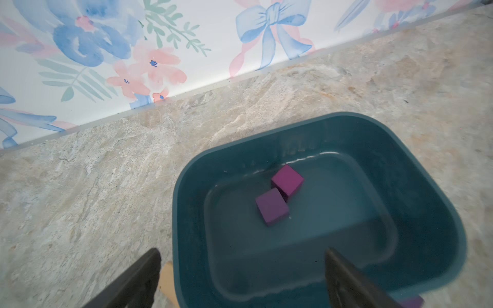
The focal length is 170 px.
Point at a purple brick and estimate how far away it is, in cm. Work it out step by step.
Position in the image: (271, 204)
Edge pixels: (260, 213), (283, 200)
Span in pixels = sqrt((283 - 260)**2 + (213 - 200)**2) = 26 px
True span ~ 3.0 cm
Distance from the camera = focal length * true span / span in pixels = 170 * 3.0 / 26 = 19.6 cm
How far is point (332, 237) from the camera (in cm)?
19.9
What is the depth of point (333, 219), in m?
0.207
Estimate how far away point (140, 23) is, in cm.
27.9
